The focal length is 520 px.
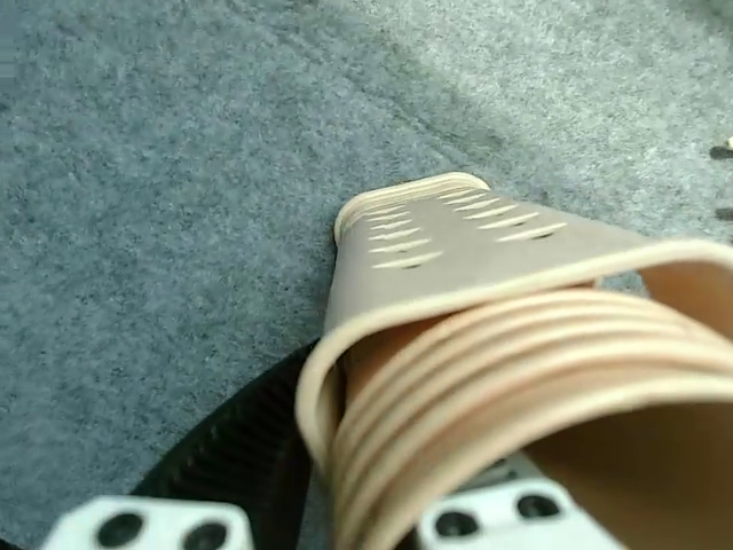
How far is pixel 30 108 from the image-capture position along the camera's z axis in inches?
8.93

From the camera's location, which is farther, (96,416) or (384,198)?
(96,416)

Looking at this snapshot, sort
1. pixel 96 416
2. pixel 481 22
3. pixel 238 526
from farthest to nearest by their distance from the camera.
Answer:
pixel 96 416, pixel 481 22, pixel 238 526

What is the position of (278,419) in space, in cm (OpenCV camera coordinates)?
(-1.8, 2.9, 10.4)

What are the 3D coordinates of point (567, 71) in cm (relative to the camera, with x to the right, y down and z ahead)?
(8.5, -8.6, 22.1)

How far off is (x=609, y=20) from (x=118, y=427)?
0.295m

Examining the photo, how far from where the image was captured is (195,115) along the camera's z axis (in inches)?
8.92

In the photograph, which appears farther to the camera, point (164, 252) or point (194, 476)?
point (164, 252)

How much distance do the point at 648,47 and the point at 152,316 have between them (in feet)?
0.825

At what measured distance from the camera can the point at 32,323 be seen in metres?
0.250

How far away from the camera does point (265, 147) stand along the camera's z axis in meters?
0.229

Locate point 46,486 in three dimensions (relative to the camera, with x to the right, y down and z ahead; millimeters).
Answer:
(-167, 111, 270)

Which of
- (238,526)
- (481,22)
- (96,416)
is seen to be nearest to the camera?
(238,526)

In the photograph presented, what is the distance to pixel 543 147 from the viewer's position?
22.8cm

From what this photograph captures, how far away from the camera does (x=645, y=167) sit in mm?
230

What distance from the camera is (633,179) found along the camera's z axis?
23.1 cm

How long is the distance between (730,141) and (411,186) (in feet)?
0.460

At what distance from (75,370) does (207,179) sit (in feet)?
0.384

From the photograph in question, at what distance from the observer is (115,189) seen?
9.23 inches

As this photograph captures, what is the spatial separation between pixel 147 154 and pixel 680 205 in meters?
0.240

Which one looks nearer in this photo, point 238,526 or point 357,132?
point 238,526

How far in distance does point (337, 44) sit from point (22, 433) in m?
0.245

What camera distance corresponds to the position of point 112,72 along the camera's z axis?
0.732 feet
